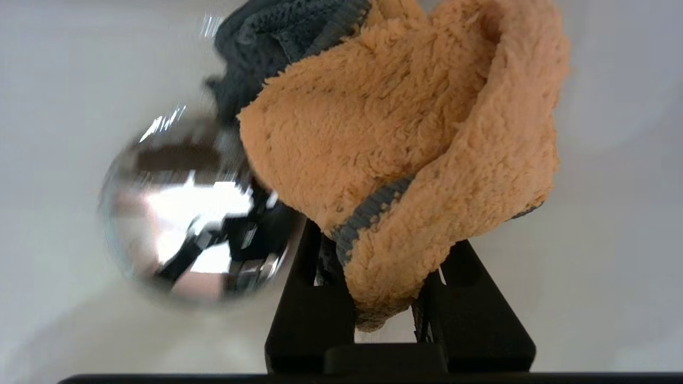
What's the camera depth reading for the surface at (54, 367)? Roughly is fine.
16 centimeters.
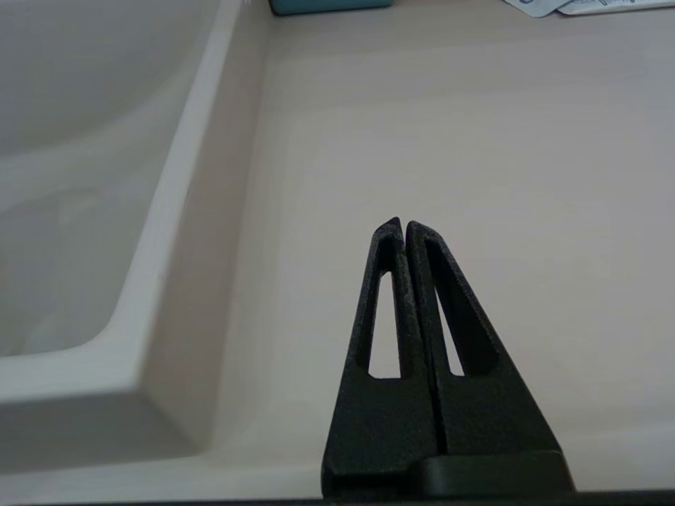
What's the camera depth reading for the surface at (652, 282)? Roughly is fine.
21 centimeters.
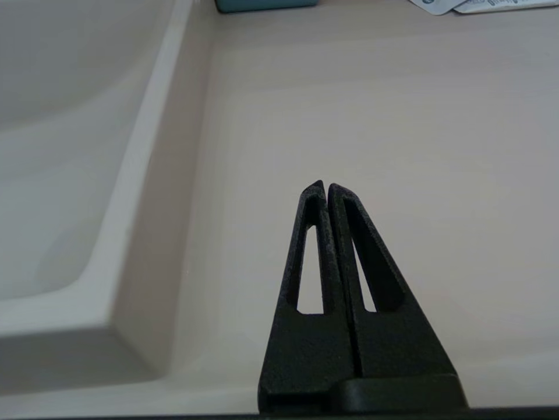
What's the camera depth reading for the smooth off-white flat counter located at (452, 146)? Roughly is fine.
27 centimeters.
